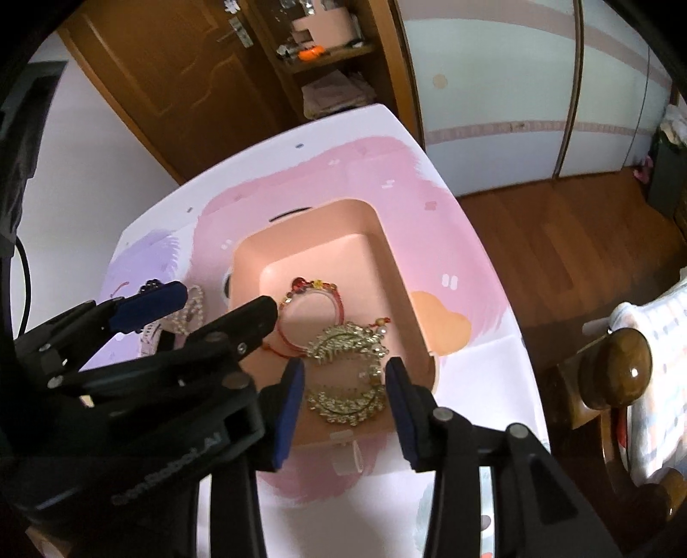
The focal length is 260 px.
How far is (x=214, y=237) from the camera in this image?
315 mm

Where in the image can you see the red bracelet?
(309, 300)

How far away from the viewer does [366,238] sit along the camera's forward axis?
23.6 cm

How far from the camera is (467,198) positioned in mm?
1034

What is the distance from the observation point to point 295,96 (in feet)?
3.424

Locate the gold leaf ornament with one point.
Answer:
(347, 374)

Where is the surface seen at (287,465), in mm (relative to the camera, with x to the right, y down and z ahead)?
(-43, 129, 166)

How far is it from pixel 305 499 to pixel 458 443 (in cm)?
15.3

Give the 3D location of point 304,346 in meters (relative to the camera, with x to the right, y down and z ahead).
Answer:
(-0.032, 0.040, 0.205)

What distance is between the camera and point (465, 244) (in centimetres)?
20.7

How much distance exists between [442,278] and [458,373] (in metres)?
0.077

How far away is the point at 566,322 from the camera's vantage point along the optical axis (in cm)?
69.6

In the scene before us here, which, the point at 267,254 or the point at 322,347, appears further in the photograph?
the point at 267,254

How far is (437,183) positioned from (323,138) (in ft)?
0.682

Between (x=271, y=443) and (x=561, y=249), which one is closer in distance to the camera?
(x=271, y=443)

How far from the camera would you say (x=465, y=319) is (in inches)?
7.09

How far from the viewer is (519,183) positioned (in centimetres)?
97.6

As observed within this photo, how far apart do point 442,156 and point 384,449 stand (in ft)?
3.256
